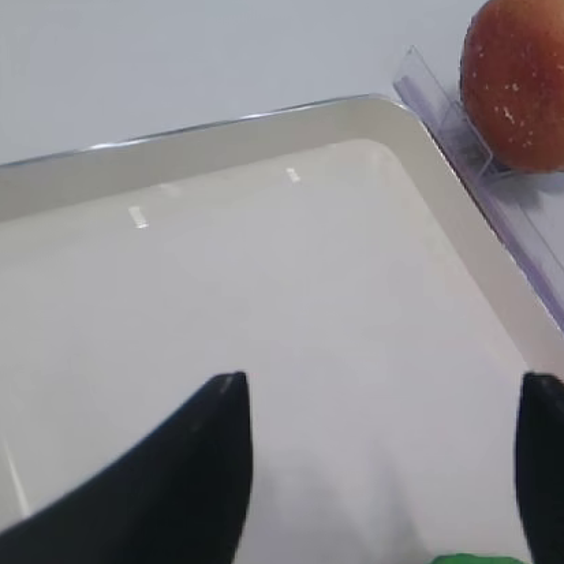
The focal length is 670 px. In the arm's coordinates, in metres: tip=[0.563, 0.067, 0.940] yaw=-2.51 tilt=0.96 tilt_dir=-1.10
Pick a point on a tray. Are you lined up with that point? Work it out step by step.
Tray: pixel (305, 247)
Where the gripper would land if lowered vertically: (288, 546)
Gap right in the image ≈ -0.001 m
Gap up in the image ≈ 0.132 m
Image right, in the arm's axes = (cos(yaw), sin(yaw)) = (cos(-2.51), sin(-2.51)) = (-0.807, -0.590)
Image up, in the arm's axes = (-sin(yaw), cos(yaw)) = (0.590, -0.807)
Move = gap right × image right + gap up × image up = -0.001 × (-0.807, -0.590) + 0.132 × (0.590, -0.807) = (0.079, -0.106) m
New position = tip + move = (0.563, 0.067) + (0.079, -0.106) = (0.642, -0.039) m
Length of the move = √(0.079² + (-0.106)²) = 0.132 m
Lined up (within 0.02 m)? 0.132 ≥ 0.02, so no
